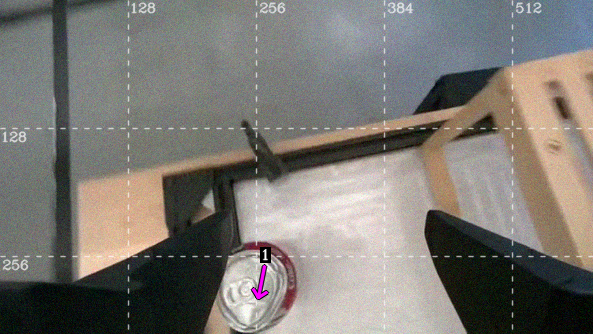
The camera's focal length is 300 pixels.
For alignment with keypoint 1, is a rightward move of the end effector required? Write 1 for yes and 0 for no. 0
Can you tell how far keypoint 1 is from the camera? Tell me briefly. Roughly 24 centimeters from the viewpoint.
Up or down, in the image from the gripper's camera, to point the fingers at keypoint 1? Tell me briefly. Down, as the camera sees it.
